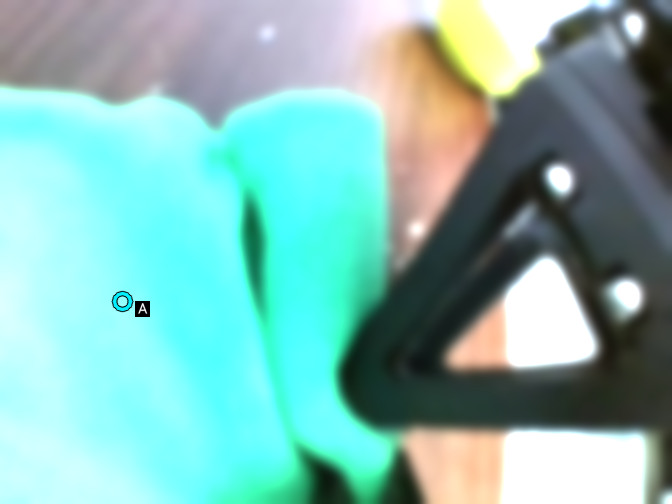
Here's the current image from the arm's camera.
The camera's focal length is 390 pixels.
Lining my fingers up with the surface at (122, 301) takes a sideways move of 4.7 cm left.
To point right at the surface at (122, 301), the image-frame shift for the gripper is up.
